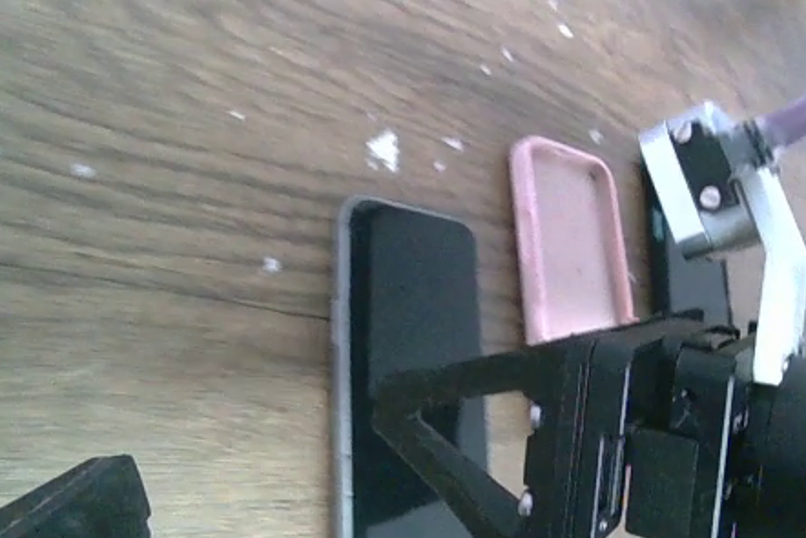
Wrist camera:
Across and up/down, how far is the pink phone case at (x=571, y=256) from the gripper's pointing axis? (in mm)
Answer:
You'd move 52mm right and 97mm down.
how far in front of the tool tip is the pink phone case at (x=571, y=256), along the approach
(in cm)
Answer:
About 26.7cm, forward only.
